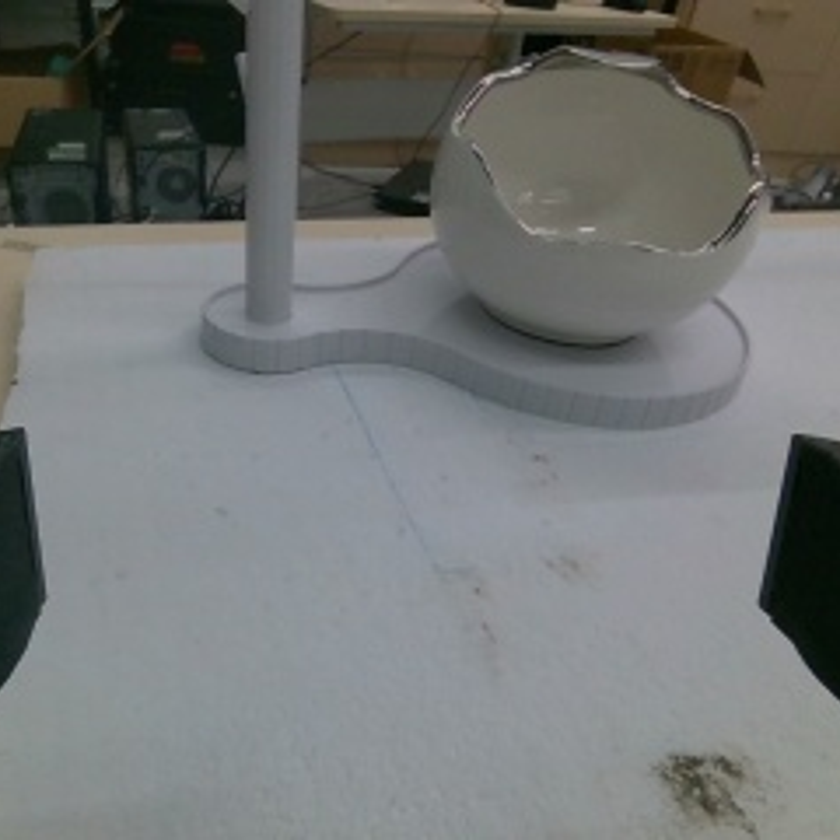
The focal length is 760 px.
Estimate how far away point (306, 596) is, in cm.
22.3
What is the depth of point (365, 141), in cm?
218.3
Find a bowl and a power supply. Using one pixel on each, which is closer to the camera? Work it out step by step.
Bowl: pixel (596, 208), depth ≈ 37.4 cm
Power supply: pixel (54, 169), depth ≈ 140.6 cm
Compare the depths: 37.4 < 140.6
Answer: bowl
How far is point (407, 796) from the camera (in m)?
0.177
